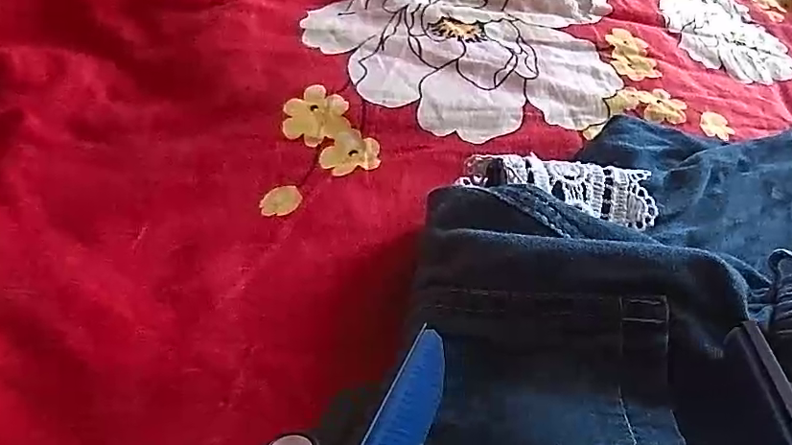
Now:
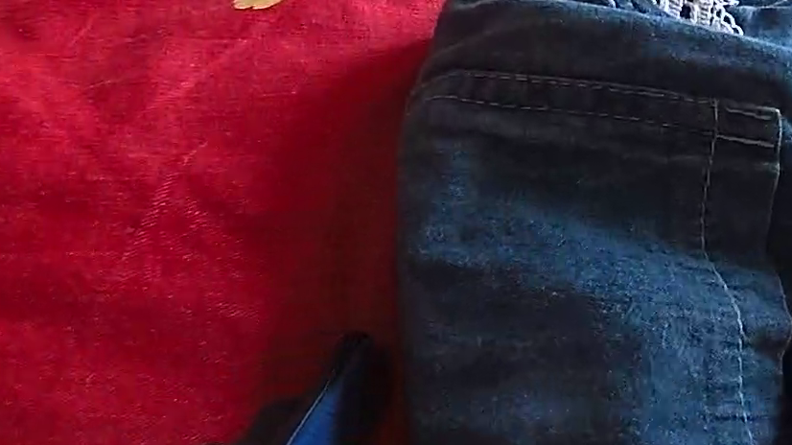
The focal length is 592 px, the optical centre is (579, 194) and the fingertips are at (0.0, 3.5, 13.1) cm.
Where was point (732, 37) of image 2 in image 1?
[635, 238]
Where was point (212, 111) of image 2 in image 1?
[263, 311]
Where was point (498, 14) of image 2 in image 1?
[463, 244]
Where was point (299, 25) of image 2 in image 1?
[314, 227]
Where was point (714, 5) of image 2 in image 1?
[630, 183]
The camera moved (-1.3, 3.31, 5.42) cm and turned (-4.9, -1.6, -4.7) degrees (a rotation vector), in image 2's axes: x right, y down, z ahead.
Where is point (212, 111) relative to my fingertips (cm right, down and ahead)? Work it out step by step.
In image 1: (263, 311)
Lens distortion: too large to triangulate
Depth ≈ 11.5 cm
Right of the camera ≈ -8.3 cm
Down from the camera ≈ -1.9 cm
From the fingertips = (right, down, depth) − fingertips = (-8.3, -1.9, 11.5) − (0.0, 3.5, 13.1) = (-8.3, -5.4, -1.6) cm
Is that point where the fingertips would close? no
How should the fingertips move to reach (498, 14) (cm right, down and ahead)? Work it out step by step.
In image 1: (463, 244)
Lens distortion: small
Corrected for the turn = (463, 244) rotated by (4.9, 1.6, 4.7) degrees = (479, 184)
Disparity in y = 184 − 14 = 170 px
Pixels from centre = 184 − 194 = -10 px
Depth = (focal length × move down − pixels from centre × move ahead) / disparity = (592 × 3.31 − (-10) × 5.42) / 170 = (1959.52 − (-54.2)) / 170 = 2013.72 / 170 = 11.8 cm
Right of the camera = (x − centre x) × depth / focal length = (498 − 579) × 11.8 / 592 = -1.6 cm
Down from the camera = (y − centre y) × depth / focal length = (14 − 194) × 11.8 / 592 = -3.6 cm
From the fingertips = (right, down, depth) − fingertips = (-1.6, -3.6, 11.8) − (0.0, 3.5, 13.1) = (-1.6, -7.1, -1.3) cm
Is that point where the fingertips would close? no
